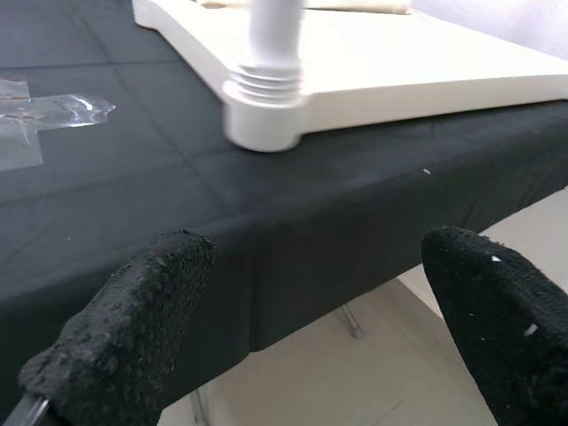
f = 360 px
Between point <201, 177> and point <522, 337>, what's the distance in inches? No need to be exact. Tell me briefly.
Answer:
Just about 7 in.
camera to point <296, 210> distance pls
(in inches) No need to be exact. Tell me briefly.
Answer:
About 8 in from the camera.
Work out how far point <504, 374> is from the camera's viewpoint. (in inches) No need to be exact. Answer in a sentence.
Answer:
I'd estimate 3 in.
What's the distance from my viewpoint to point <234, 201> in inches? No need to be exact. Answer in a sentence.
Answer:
It's about 8 in away.
